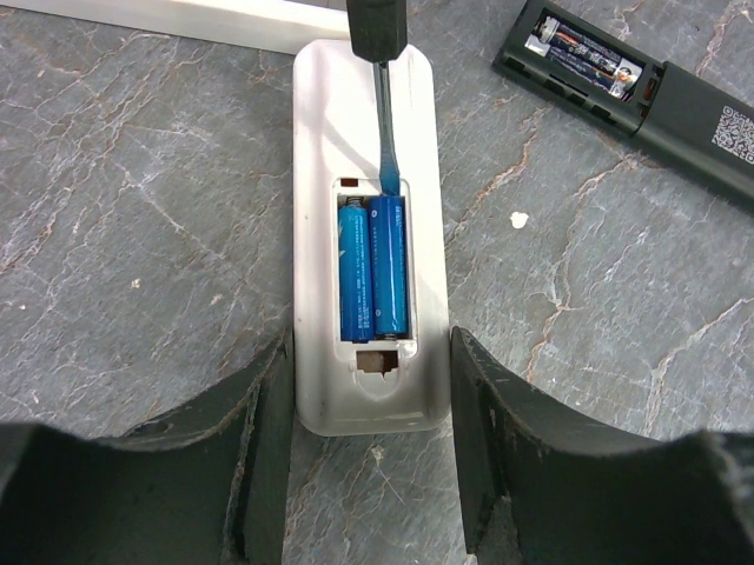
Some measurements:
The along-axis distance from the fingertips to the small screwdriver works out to 0.03m.
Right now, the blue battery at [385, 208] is 0.04m from the gripper tips.
